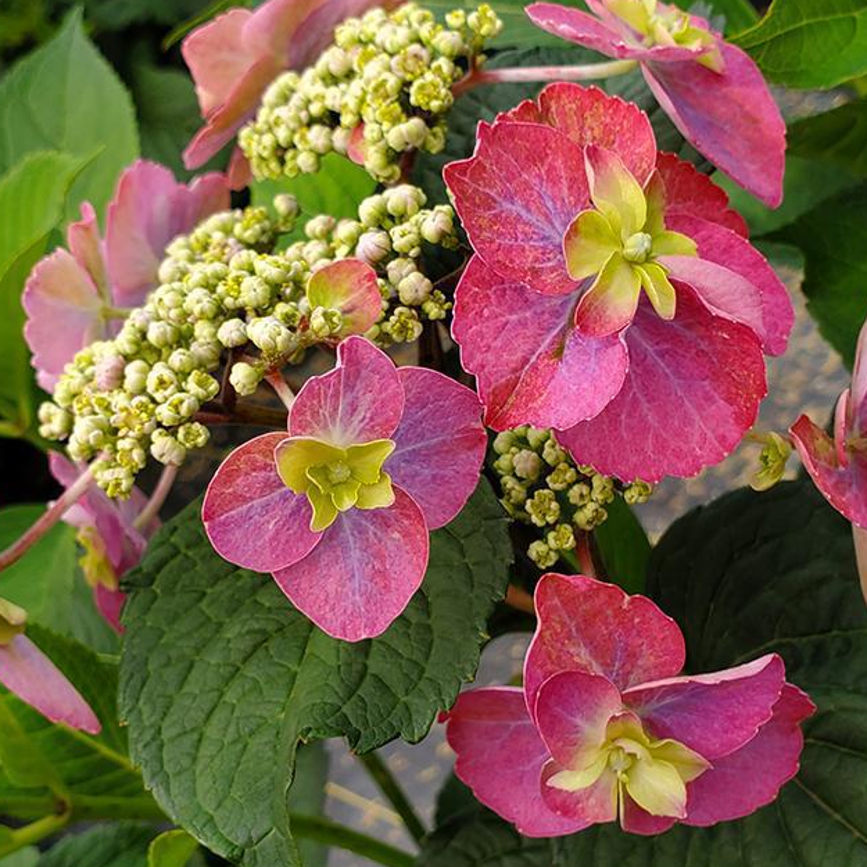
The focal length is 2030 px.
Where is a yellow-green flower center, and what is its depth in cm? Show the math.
Pixel: (624, 240)
Edge pixels: (599, 157), (663, 318)
Span in pixels = √((663 − 599)² + (318 − 157)²) = 173 px
Physical span ≈ 2.1 cm
Distance from the camera = focal length × physical span ÷ span in pixels = 2030 × 2.1 ÷ 173 = 24.6 cm
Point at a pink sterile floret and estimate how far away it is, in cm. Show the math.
Pixel: (611, 289)
Edge pixels: (511, 111), (708, 464)
Span in pixels = √((708 − 511)² + (464 − 111)²) = 404 px
Physical span ≈ 4.9 cm
Distance from the camera = focal length × physical span ÷ span in pixels = 2030 × 4.9 ÷ 404 = 24.6 cm
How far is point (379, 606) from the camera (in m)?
0.246
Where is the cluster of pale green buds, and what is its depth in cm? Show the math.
Pixel: (175, 347)
Edge pixels: (78, 461), (294, 203)
Span in pixels = √((294 − 78)² + (461 − 203)²) = 336 px
Physical span ≈ 4.4 cm
Distance from the camera = focal length × physical span ÷ span in pixels = 2030 × 4.4 ÷ 336 = 26.6 cm
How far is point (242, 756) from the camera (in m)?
0.256
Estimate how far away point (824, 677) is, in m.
0.294
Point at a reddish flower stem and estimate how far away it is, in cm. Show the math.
Pixel: (543, 74)
Edge pixels: (454, 85), (637, 64)
Span in pixels = √((637 − 454)² + (85 − 64)²) = 184 px
Physical span ≈ 2.6 cm
Distance from the camera = focal length × physical span ÷ span in pixels = 2030 × 2.6 ÷ 184 = 28.7 cm
